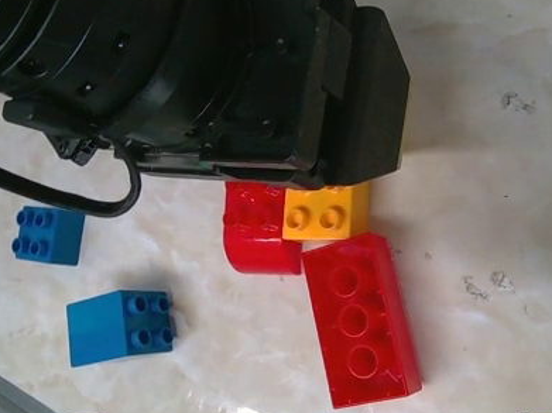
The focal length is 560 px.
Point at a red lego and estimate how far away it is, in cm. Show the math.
Location: (350, 276)
Edge pixels: (345, 241), (378, 400)
Size in pixels = √((378 - 345)² + (400 - 241)²) = 162 px
True size ≈ 6.2 cm
Distance = focal length × true size / size in pixels = 560 × 6.2 / 162 = 21.4 cm
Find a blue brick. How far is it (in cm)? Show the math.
Location: (119, 324)
Edge pixels: (69, 333), (172, 316)
Size in pixels = √((172 - 69)² + (333 - 316)²) = 104 px
True size ≈ 5.0 cm
Distance = focal length × true size / size in pixels = 560 × 5.0 / 104 = 26.9 cm
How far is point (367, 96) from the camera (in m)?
0.172
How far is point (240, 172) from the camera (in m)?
0.167
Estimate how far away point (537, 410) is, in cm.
20.3
